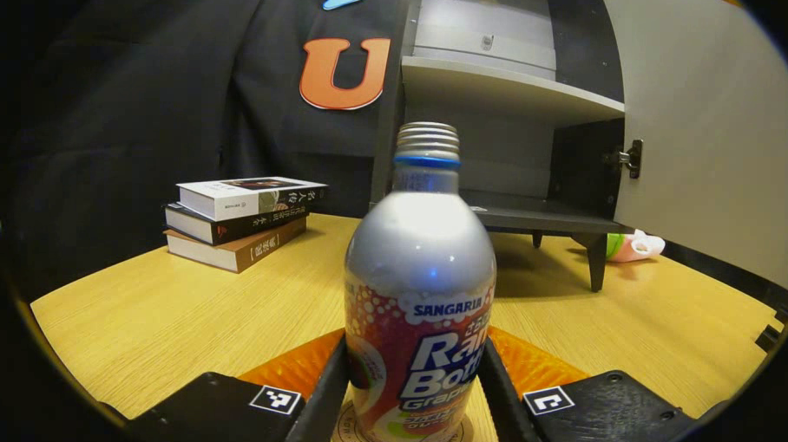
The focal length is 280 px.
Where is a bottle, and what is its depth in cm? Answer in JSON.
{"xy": [421, 263], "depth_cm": 8.7}
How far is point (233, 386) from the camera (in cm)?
6.1
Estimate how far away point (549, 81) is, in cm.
28.4
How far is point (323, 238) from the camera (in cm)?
52.1
